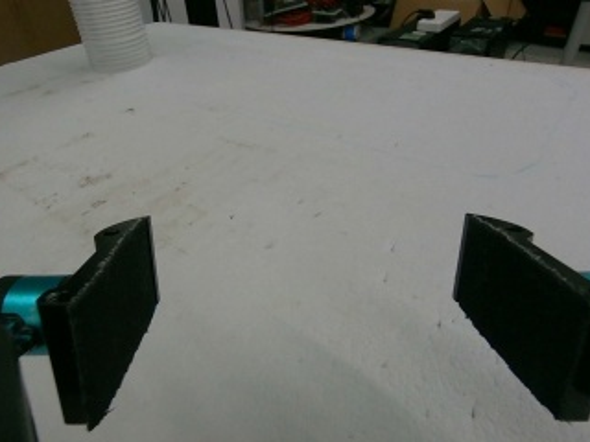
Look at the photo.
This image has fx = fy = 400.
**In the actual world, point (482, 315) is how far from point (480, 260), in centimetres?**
About 1.2 centimetres.

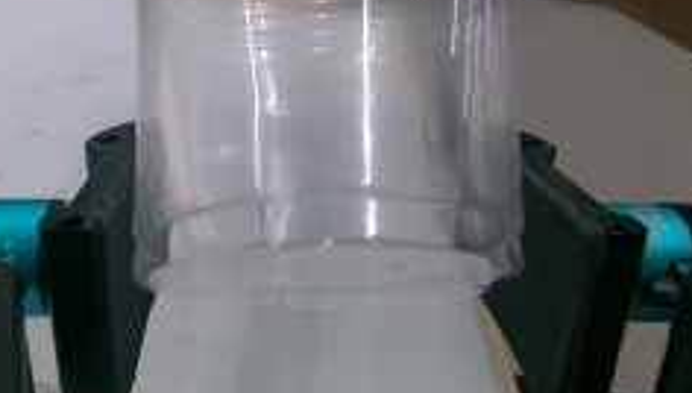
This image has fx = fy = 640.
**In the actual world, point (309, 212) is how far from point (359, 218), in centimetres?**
About 0.6 centimetres.

